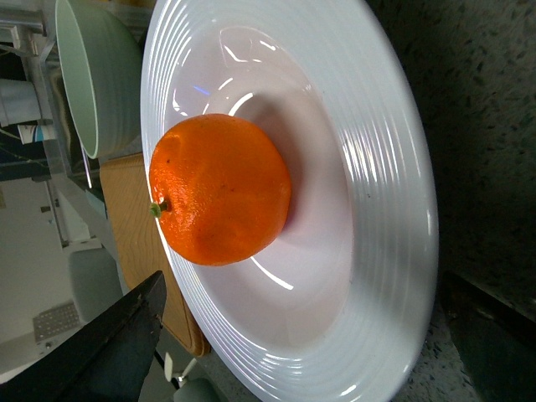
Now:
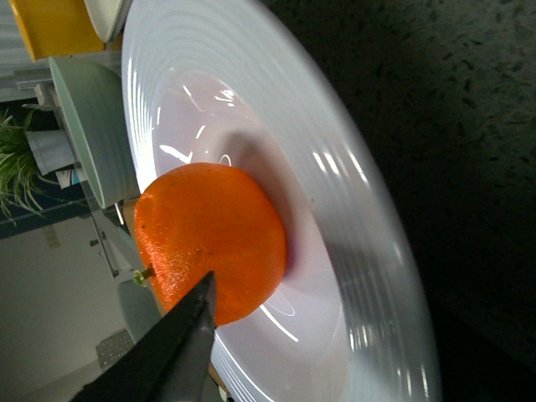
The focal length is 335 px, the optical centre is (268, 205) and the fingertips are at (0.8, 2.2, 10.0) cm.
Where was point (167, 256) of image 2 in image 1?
[192, 188]
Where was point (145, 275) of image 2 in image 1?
[161, 207]
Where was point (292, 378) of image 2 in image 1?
[269, 320]
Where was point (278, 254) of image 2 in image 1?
[284, 205]
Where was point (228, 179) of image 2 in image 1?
[250, 130]
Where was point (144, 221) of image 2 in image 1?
[169, 156]
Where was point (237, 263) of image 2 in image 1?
[252, 203]
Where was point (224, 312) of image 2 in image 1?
[230, 250]
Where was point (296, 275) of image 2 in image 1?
[294, 231]
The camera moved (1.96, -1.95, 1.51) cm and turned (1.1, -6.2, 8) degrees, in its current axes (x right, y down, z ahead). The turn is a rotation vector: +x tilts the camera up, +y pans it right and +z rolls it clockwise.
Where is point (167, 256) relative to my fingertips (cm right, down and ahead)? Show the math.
Match in image 1: (192, 188)
Lens distortion: small
Without the rotation = (192, 188) rotated by (-1.1, 6.2, -8) degrees = (228, 203)
Parallax in x = 228 - 167 = 61 px
Pixels from centre = 228 - 268 = -40 px
Depth = (focal length * move right - pixels from centre * move ahead) / parallax = (335 * 1.96 - (-40) * 1.51) / 61 = (656.6 - (-60.4)) / 61 = 717 / 61 = 11.8 cm
Right of the camera = (x - centre x) * depth / focal length = (167 - 268) * 11.8 / 335 = -3.6 cm
Down from the camera = (y - centre y) * depth / focal length = (256 - 205) * 11.8 / 335 = 1.8 cm
From the fingertips = (right, down, depth) - fingertips = (-3.6, 1.8, 11.8) - (0.8, 2.2, 10.0) = (-4.4, -0.4, 1.8) cm
Would closing now pinch that exact spot? no
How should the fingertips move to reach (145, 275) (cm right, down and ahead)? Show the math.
Match in image 1: (161, 207)
Lens distortion: small
Without the rotation = (161, 207) rotated by (-1.1, 6.2, -8) degrees = (201, 225)
Parallax in x = 201 - 145 = 56 px
Pixels from centre = 201 - 268 = -67 px
Depth = (focal length * move right - pixels from centre * move ahead) / parallax = (335 * 1.96 - (-67) * 1.51) / 56 = (656.6 - (-101.17)) / 56 = 757.77 / 56 = 13.5 cm
Right of the camera = (x - centre x) * depth / focal length = (145 - 268) * 13.5 / 335 = -5.0 cm
Down from the camera = (y - centre y) * depth / focal length = (275 - 205) * 13.5 / 335 = 2.8 cm
From the fingertips = (right, down, depth) - fingertips = (-5.0, 2.8, 13.5) - (0.8, 2.2, 10.0) = (-5.8, 0.6, 3.5) cm
Would closing now pinch that exact spot? no
